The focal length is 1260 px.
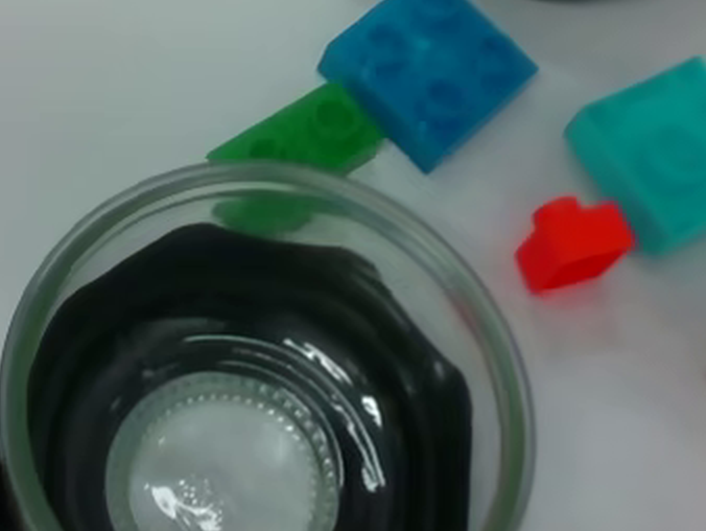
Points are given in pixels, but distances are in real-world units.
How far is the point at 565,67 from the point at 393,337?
3.57 inches

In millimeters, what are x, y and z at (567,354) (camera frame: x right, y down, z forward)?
(40, 17, 244)

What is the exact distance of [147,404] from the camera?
214 millimetres

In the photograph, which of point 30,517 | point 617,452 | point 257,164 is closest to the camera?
point 30,517

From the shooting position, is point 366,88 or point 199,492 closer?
point 199,492

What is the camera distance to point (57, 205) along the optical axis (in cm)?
23.1

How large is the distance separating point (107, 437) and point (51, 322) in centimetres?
3.1

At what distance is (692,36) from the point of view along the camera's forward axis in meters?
0.28

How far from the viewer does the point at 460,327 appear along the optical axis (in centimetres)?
19.9

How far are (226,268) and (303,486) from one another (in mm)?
42

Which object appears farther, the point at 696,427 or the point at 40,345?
the point at 696,427

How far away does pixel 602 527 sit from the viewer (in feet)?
0.76

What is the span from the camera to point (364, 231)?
0.659ft

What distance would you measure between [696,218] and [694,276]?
0.044 ft

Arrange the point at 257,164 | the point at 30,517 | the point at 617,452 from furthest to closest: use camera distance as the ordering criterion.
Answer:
1. the point at 617,452
2. the point at 257,164
3. the point at 30,517

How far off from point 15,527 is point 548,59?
0.15 metres

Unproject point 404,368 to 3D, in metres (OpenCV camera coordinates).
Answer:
(0.008, 0.017, 0.210)

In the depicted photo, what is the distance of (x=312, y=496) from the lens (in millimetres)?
219

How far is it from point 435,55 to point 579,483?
0.09 meters

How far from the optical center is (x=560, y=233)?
237 mm

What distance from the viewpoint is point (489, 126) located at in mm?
262

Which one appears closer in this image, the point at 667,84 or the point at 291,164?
the point at 291,164

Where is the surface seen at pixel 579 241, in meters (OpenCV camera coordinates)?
(0.041, -0.004, 0.236)
